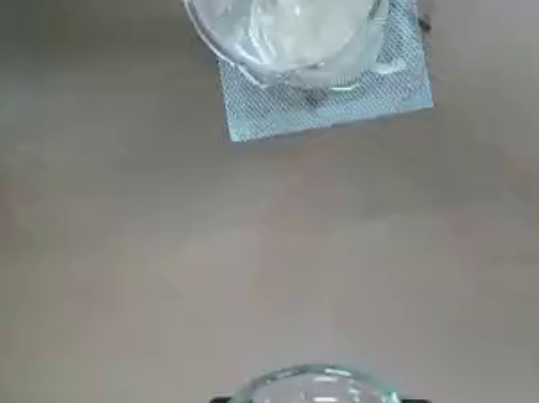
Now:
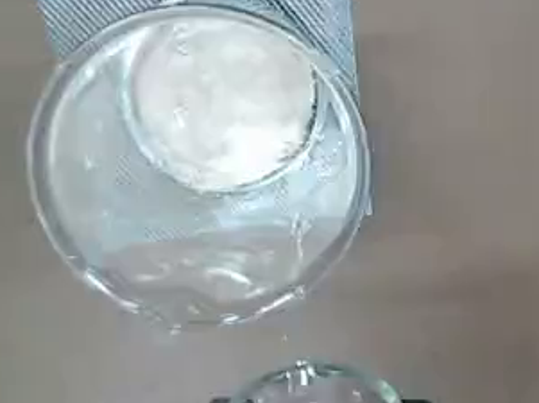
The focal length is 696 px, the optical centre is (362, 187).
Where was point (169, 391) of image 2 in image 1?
[291, 346]
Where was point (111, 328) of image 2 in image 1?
[246, 284]
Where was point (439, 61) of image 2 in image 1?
[506, 44]
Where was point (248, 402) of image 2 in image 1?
on the gripper
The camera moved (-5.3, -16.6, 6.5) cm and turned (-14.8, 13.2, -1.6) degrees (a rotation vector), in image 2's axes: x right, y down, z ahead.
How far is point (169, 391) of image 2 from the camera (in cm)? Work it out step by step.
Match in image 1: (291, 346)
Lens distortion: small
With the camera's turn undone = (291, 346) rotated by (14.8, -13.2, 1.6) degrees = (123, 162)
Parallax in y = 162 - 391 = -229 px
Pixels from centre = 162 - 187 = -25 px
Depth = (focal length * move down - pixels from centre * move ahead) / parallax = (696 * (-16.6) - (-25) * 6.5) / (-229) = (-11553.6 - (-162.5)) / (-229) = -11391.1 / (-229) = 49.7 cm
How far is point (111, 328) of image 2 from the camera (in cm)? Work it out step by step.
Match in image 1: (246, 284)
Lens distortion: small
With the camera's turn undone = (246, 284) rotated by (14.8, -13.2, 1.6) degrees = (71, 97)
Parallax in y = 97 - 328 = -231 px
Pixels from centre = 97 - 187 = -90 px
Depth = (focal length * move down - pixels from centre * move ahead) / parallax = (696 * (-16.6) - (-90) * 6.5) / (-231) = (-11553.6 - (-585)) / (-231) = -10968.6 / (-231) = 47.5 cm
